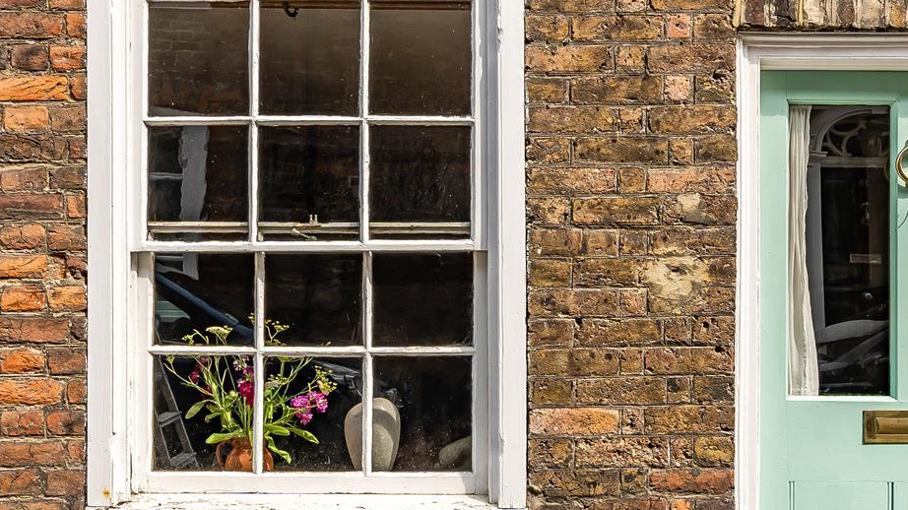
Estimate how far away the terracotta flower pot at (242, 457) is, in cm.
381.1
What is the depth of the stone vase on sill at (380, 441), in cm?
378.7
